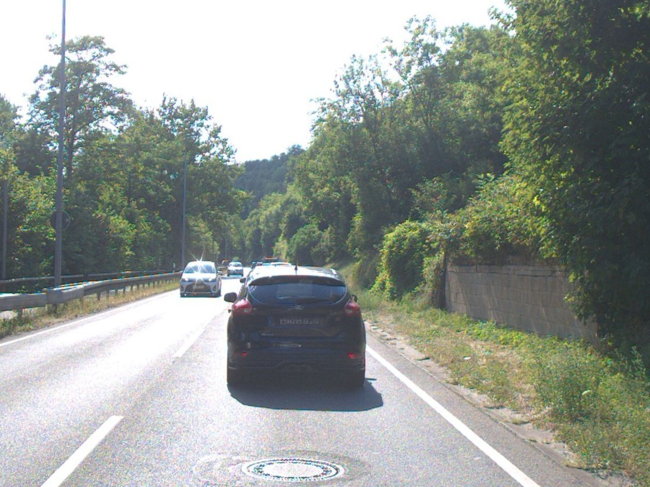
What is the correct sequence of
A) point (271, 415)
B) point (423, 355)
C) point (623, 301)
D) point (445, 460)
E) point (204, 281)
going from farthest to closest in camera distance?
point (204, 281), point (423, 355), point (623, 301), point (271, 415), point (445, 460)

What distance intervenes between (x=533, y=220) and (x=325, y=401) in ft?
18.1

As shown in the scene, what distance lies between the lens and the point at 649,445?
7.19 m

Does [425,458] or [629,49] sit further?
[629,49]

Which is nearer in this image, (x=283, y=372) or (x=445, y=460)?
(x=445, y=460)

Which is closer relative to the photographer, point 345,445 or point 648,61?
point 345,445

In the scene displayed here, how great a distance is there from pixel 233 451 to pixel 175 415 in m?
1.87

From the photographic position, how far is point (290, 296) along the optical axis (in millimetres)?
11036

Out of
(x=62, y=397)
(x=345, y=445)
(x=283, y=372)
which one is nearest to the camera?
(x=345, y=445)

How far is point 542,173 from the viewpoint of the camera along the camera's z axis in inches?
528

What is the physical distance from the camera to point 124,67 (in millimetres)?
55835

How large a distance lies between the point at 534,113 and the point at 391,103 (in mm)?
38355

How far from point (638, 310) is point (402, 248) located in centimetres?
1943

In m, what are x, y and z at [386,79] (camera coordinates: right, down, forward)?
(3.39, -8.64, 50.82)

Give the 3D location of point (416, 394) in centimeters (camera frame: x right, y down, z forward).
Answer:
(108, 171, 1084)

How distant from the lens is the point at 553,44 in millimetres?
12614

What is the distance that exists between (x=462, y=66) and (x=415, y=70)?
2.96 meters

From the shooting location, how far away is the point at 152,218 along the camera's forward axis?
75.0 metres

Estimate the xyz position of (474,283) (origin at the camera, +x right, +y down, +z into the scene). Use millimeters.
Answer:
(3708, 948, 22831)

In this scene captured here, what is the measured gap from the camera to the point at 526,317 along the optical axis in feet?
60.5

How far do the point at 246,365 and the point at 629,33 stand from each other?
20.8ft

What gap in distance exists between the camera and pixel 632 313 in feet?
41.4

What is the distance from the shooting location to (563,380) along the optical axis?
924 cm
